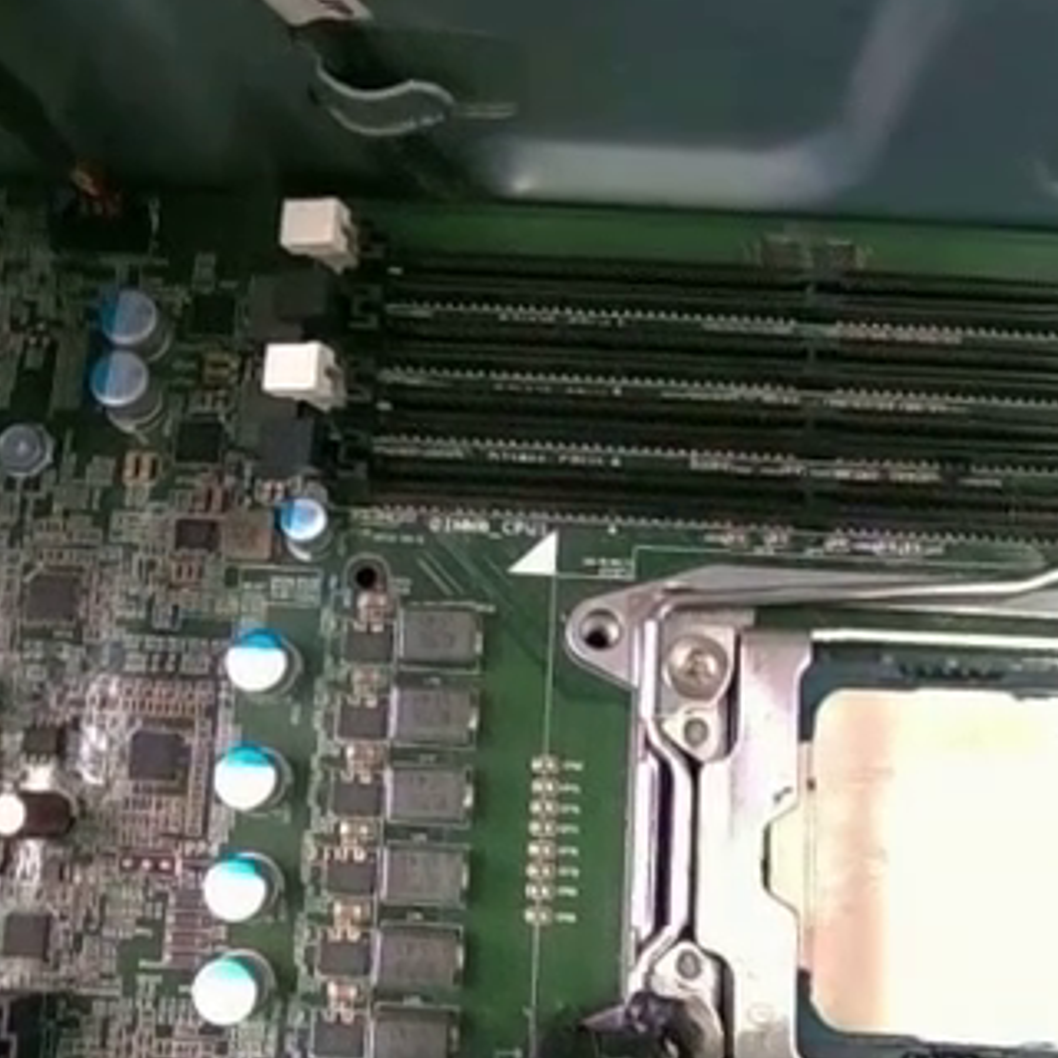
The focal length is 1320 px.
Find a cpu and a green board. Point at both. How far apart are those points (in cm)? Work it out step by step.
Cpu: at (957, 861), depth ~ 16.5 cm
Green board: at (123, 854), depth ~ 17.4 cm
Difference in the image plane ~ 10.8 cm
Depth difference = 17.4 - 16.5 = 0.9 cm
Total distance = sqrt(difference in the image plane**2 + depth difference**2) = sqrt(10.8**2 + 0.9**2) = 10.8 cm
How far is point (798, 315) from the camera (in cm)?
18.7
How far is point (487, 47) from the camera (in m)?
0.164
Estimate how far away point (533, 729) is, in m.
0.176
